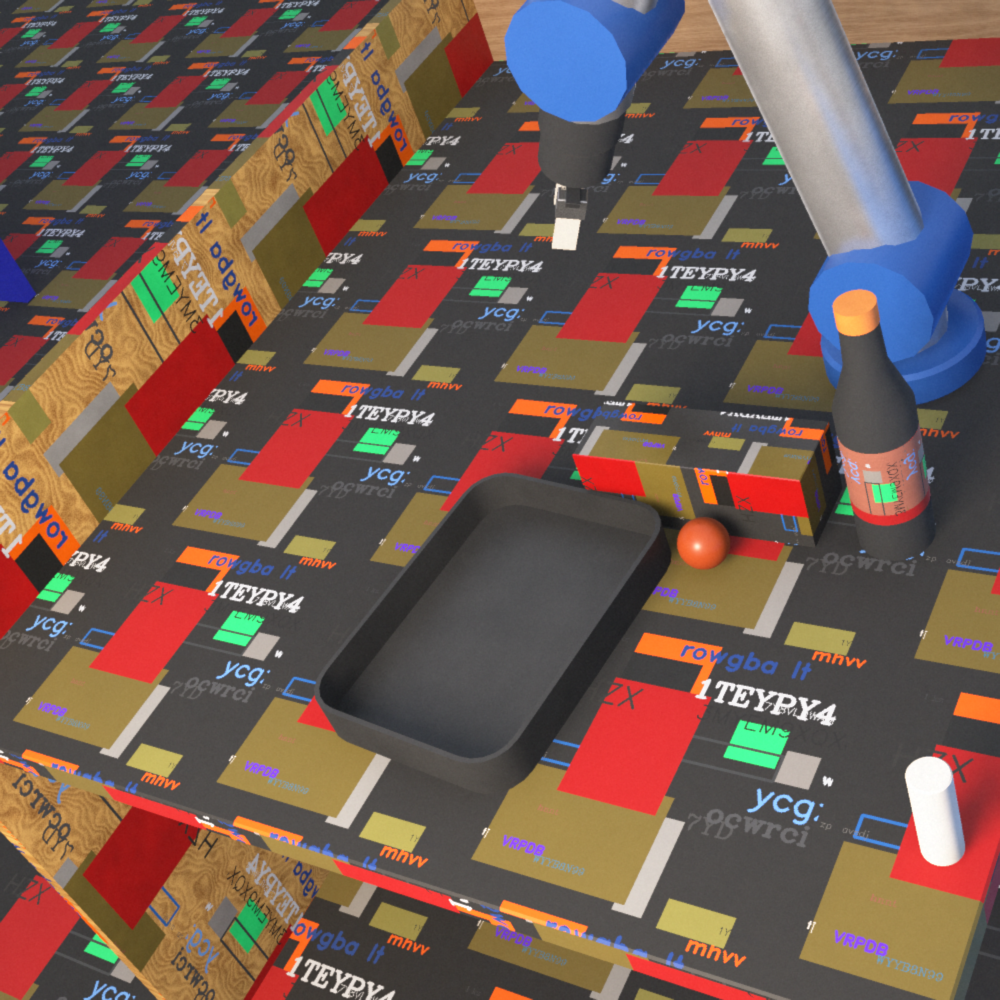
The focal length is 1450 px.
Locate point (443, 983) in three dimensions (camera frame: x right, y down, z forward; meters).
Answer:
(-0.068, 0.578, 1.738)

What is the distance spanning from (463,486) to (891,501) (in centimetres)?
42.6

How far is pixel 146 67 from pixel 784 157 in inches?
134.39

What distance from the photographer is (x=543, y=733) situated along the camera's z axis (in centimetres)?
109.9

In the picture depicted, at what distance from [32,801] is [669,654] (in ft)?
2.348

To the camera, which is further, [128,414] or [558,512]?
[128,414]

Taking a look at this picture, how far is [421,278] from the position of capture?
5.422 ft

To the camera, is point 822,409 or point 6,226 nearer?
point 822,409

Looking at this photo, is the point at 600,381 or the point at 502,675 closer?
the point at 502,675

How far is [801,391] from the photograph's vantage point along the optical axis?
51.69 inches

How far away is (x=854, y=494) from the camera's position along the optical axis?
110.9cm

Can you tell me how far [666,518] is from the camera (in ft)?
4.042

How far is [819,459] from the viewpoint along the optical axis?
3.785 feet

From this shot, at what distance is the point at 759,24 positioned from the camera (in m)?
1.084

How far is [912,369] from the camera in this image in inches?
48.65

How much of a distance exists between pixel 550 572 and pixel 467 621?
0.082 m

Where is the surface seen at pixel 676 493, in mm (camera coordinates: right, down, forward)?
(146, -5, 1202)
